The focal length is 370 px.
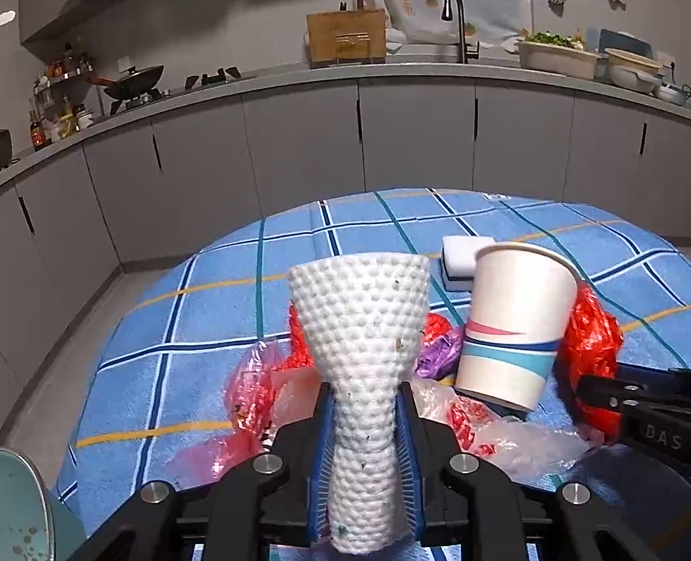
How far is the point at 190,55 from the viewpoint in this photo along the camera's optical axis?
1.585 metres

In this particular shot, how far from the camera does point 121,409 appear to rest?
222 mm

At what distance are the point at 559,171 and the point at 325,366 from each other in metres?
1.580

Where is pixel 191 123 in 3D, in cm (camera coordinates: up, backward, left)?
(62.4, -128.0, 60.9)

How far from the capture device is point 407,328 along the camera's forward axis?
0.113m

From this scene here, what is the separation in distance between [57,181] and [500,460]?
1.717 metres

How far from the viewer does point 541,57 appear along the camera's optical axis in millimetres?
1168

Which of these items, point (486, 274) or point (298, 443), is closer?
point (298, 443)

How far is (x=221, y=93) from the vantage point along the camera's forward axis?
3.953ft

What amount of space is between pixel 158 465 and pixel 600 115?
171.6 cm

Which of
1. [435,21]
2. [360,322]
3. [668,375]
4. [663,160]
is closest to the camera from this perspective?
[360,322]

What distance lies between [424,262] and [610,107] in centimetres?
163.7

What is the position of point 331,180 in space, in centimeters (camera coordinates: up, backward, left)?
(39.1, -141.3, 5.7)

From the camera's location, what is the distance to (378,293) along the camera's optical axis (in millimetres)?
111

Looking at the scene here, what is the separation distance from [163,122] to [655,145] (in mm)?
2149

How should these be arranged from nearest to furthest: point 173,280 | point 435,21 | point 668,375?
point 668,375 < point 173,280 < point 435,21

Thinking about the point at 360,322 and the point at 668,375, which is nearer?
the point at 360,322

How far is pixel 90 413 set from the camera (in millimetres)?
222

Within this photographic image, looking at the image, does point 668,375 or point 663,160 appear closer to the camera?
point 668,375

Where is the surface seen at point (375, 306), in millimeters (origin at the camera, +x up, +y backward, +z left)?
(-8, -111, -9)

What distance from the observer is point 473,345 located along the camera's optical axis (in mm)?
195

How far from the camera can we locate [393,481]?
0.348 feet

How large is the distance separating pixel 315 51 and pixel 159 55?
0.888m
